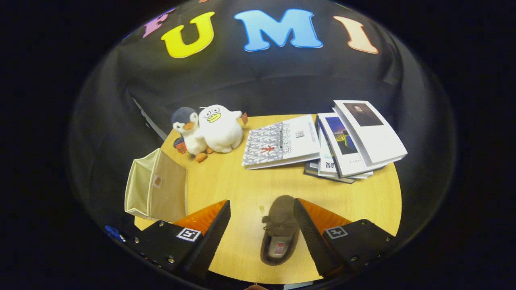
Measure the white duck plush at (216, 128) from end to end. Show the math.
Physical size ≈ 14.8 cm
Edge pixels: (200, 128), (242, 128)
Size in pixels = 242 − 200 = 42 px
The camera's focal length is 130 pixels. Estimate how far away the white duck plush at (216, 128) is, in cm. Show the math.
Depth = focal length × physical size ÷ size in pixels = 130 × 14.8 ÷ 42 = 45.8 cm
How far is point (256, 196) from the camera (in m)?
0.376
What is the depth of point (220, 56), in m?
0.420
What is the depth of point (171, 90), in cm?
55.4
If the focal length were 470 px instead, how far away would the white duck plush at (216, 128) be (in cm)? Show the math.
Depth = focal length × physical size ÷ size in pixels = 470 × 14.8 ÷ 42 = 165.6 cm
